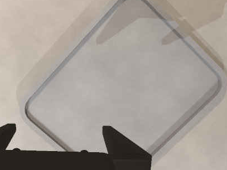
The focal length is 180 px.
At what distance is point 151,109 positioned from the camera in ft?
1.006

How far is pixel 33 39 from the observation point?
24.6 cm

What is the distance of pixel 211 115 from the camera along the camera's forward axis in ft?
1.104

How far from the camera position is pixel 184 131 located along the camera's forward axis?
318mm

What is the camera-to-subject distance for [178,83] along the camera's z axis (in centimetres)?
31.0

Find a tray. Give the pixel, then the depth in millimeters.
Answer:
[125, 81], 289 millimeters

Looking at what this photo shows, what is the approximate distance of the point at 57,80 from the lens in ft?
0.858
